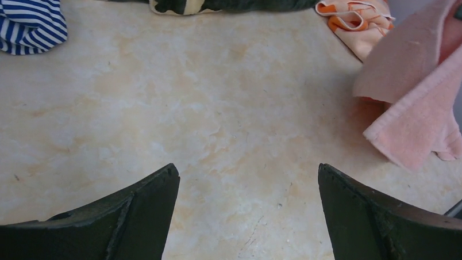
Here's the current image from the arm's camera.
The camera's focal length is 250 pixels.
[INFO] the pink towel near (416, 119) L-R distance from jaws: 7.7in right.
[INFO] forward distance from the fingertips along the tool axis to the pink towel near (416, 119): 4.7in.
